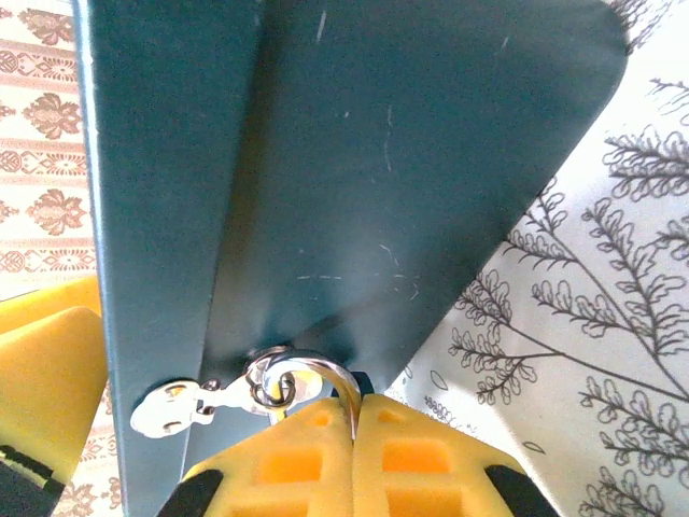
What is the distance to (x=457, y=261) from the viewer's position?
0.088 meters

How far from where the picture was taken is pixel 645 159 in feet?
0.211

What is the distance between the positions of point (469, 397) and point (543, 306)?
0.103 feet

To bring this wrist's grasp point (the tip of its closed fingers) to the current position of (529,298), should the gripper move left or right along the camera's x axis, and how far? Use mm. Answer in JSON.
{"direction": "right", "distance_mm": 35}

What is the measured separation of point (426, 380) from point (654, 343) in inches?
2.32

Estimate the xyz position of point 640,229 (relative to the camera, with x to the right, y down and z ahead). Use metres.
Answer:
(0.046, -0.004, 0.065)

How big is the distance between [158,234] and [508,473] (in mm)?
60

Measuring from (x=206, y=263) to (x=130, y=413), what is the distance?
0.043 meters

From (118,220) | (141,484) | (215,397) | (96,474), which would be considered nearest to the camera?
(118,220)

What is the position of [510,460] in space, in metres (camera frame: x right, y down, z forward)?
(0.025, 0.031, 0.065)

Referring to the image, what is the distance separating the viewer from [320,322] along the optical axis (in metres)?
0.086

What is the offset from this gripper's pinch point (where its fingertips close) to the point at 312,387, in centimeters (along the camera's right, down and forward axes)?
(-1.0, -0.5, 0.8)

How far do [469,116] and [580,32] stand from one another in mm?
19

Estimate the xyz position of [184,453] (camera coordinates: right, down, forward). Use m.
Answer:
(-0.042, 0.051, 0.108)

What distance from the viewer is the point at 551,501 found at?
0.081 metres

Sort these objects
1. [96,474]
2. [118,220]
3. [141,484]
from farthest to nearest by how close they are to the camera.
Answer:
[96,474] → [141,484] → [118,220]

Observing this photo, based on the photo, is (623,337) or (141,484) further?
(141,484)

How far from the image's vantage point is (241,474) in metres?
0.062

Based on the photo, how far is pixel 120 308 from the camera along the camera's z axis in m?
0.060

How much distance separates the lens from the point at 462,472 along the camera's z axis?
0.202ft

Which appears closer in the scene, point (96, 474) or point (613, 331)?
point (613, 331)

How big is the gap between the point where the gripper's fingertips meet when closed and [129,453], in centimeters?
5.2

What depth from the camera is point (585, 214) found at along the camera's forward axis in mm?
73

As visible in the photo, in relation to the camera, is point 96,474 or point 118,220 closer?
point 118,220

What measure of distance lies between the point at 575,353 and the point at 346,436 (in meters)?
0.044

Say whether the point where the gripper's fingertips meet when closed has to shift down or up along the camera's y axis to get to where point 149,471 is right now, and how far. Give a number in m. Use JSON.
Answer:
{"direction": "down", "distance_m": 0.019}

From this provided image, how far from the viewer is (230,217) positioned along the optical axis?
57 millimetres
